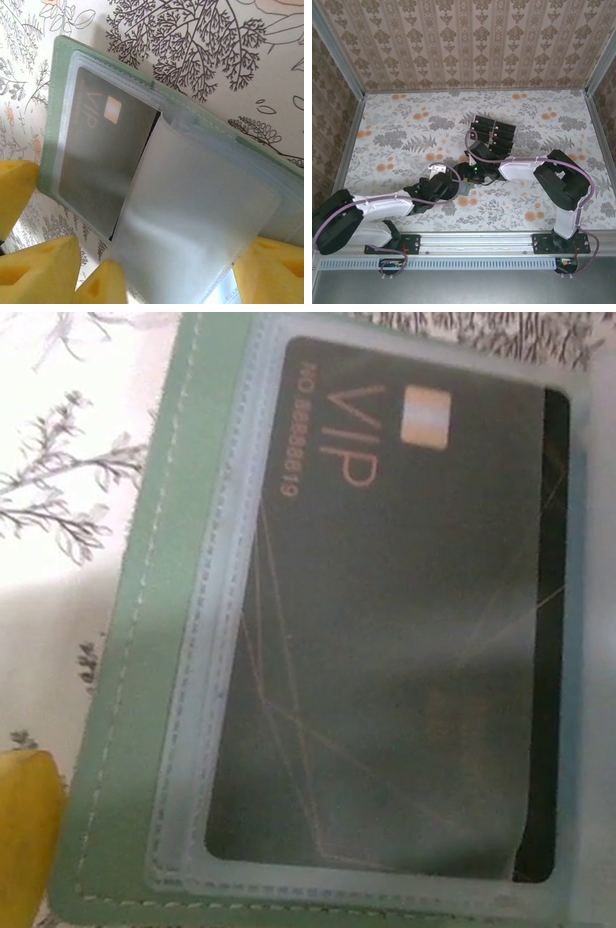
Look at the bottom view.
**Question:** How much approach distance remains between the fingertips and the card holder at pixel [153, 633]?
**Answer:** About 1.6 cm along the axis.

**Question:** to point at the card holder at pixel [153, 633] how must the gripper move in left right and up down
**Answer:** Jog 3.7 cm to the left and 1.3 cm up.

